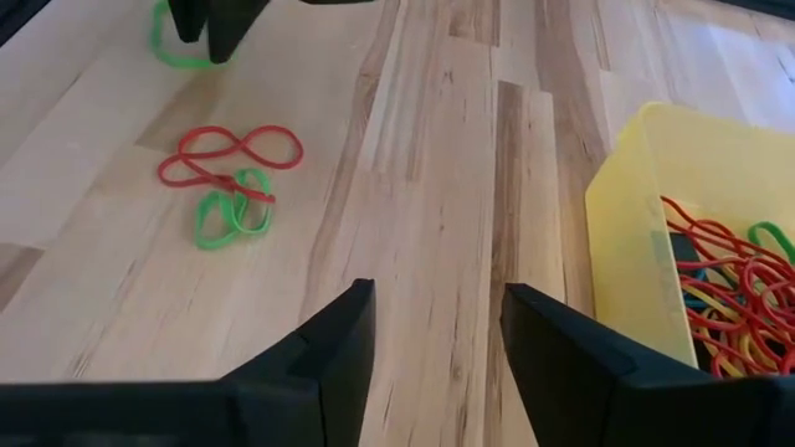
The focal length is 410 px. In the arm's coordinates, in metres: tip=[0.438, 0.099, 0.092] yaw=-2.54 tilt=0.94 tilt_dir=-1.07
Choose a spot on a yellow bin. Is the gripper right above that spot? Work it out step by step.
Yellow bin: pixel (634, 248)
Spot straight below the gripper: (399, 374)
Offset right in the picture: about 0.110 m
Offset up in the picture: about 0.053 m
Picture right, in the arm's axes = (cos(yaw), sin(yaw)) = (cos(-2.54), sin(-2.54)) = (-0.824, -0.566)
Picture up, in the arm's axes = (-sin(yaw), cos(yaw)) = (0.566, -0.824)
Move = offset right * picture right + offset up * picture up = 0.110 * (-0.824, -0.566) + 0.053 * (0.566, -0.824) = (-0.061, -0.106) m
New position = tip + move = (0.438, 0.099) + (-0.061, -0.106) = (0.377, -0.007) m
Length of the move = sqrt((-0.061)^2 + (-0.106)^2) = 0.122 m
Lined up (within 0.02 m)? 0.122 >= 0.02, so no
